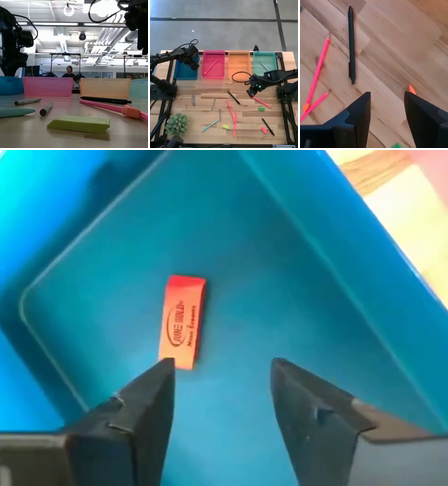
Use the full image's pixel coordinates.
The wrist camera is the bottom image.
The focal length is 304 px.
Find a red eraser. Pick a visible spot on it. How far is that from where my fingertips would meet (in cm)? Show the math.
Where the fingertips would meet: pixel (229, 373), depth ≈ 11.0 cm
Red eraser: pixel (183, 322), depth ≈ 16.4 cm
Forward = object depth − fingertip depth = 16.4 − 11.0 = 5.4 cm
Right of the fingertips ≈ -2.0 cm
Down from the fingertips ≈ -1.8 cm
Total distance = √(forward² + right² + down²) = √(5.4² + (-2.0)² + (-1.8)²) = 6.0 cm
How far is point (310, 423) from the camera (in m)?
0.077
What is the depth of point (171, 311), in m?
0.165
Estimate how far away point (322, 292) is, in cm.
15.2
